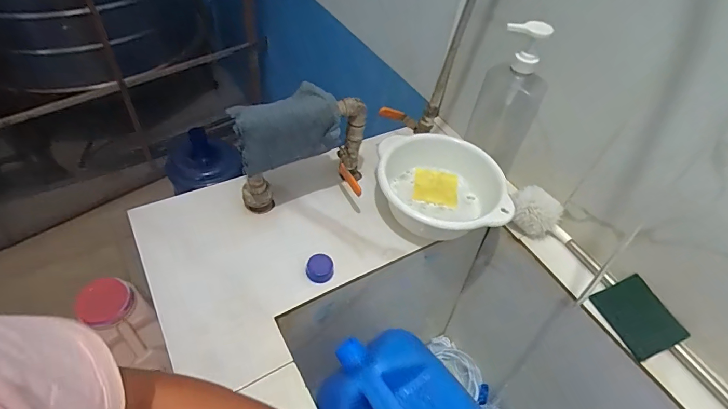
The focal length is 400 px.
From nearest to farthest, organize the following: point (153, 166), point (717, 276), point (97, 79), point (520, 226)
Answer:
point (717, 276)
point (520, 226)
point (97, 79)
point (153, 166)

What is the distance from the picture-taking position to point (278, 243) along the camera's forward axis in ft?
1.963

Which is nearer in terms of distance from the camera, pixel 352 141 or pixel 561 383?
pixel 352 141

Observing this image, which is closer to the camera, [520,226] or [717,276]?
[717,276]

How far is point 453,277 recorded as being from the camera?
0.787 metres

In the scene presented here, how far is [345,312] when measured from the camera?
24.99 inches

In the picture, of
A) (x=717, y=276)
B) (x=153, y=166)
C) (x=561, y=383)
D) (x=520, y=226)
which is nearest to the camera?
(x=717, y=276)

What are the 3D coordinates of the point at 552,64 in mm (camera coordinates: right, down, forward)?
(274, -204, 585)

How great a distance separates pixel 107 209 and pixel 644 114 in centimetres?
185.9

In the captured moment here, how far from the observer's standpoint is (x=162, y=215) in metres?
0.629

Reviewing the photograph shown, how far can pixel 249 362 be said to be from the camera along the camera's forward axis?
19.52 inches

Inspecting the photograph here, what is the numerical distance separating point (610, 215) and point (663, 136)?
0.135 meters

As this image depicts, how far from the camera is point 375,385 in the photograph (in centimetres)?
45.5

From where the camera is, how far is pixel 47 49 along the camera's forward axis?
1399 mm

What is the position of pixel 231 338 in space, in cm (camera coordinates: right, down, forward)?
(-16.8, 17.0, 51.3)

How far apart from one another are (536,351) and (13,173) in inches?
76.22

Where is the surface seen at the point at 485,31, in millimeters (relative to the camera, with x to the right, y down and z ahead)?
(212, -302, 701)

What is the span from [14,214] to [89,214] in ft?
0.813

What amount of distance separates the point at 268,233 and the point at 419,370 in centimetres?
29.1

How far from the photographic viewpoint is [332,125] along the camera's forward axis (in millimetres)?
574

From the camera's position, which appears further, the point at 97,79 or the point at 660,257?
the point at 97,79

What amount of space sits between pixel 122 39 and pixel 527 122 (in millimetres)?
1428

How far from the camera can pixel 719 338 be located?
524 mm
